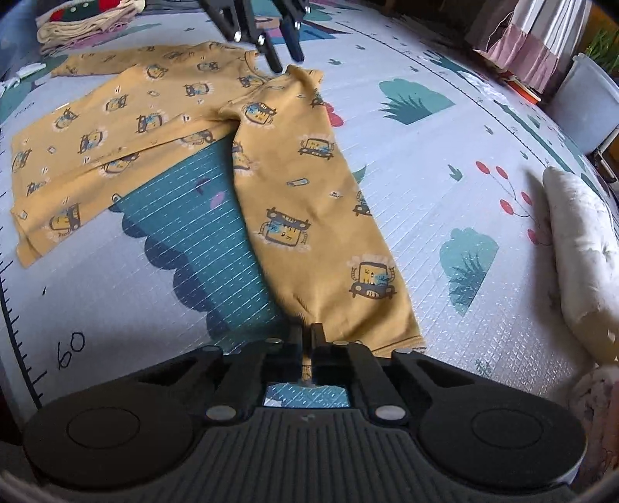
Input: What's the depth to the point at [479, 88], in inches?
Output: 20.0 inches
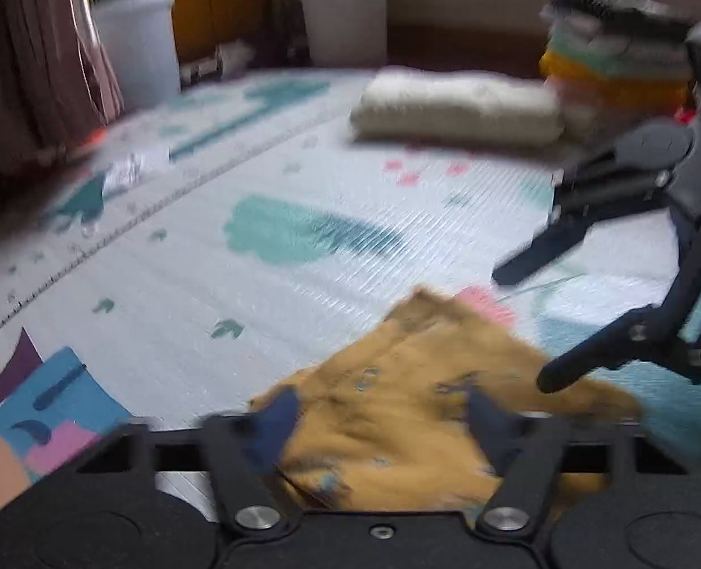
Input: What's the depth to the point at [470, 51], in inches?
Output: 53.3 inches
